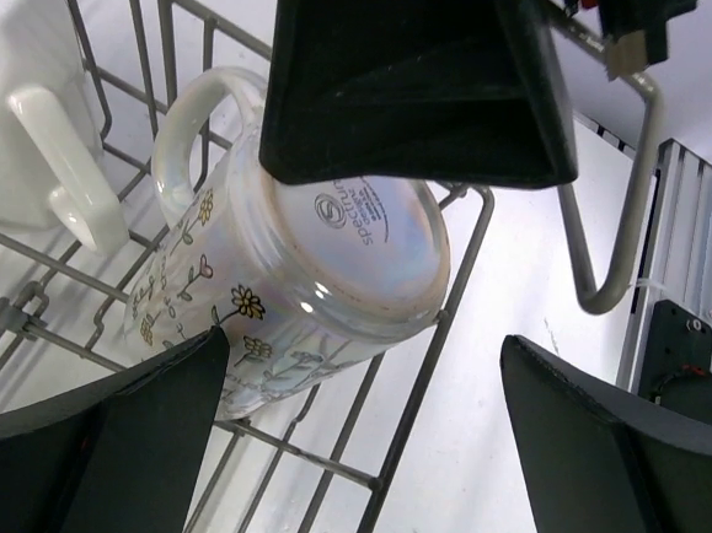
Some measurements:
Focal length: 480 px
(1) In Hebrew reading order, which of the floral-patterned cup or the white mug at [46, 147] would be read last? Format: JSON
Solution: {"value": "the white mug"}
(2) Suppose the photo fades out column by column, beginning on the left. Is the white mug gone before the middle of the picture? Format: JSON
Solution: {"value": "yes"}
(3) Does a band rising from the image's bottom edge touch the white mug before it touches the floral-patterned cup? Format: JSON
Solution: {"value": "no"}
